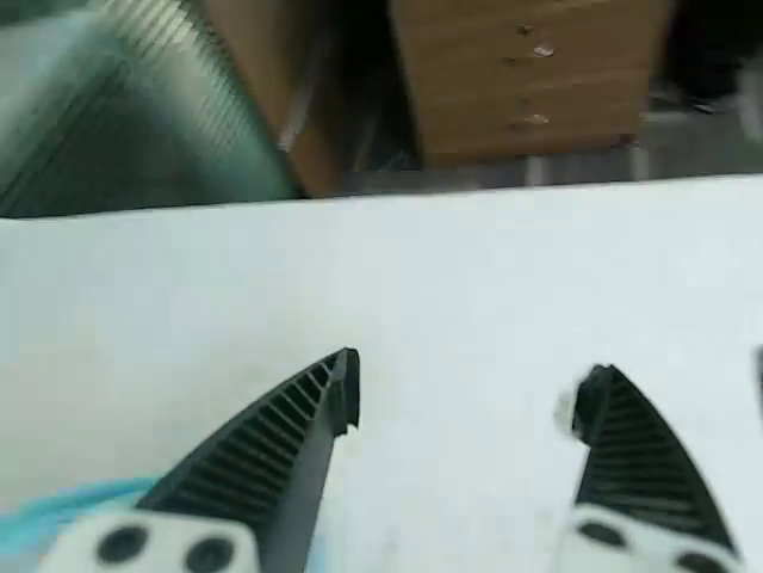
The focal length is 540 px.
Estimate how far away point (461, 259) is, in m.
0.43
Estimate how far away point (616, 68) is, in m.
1.27
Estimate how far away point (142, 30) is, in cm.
99.3
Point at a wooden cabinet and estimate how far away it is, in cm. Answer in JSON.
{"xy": [525, 73], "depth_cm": 132.0}
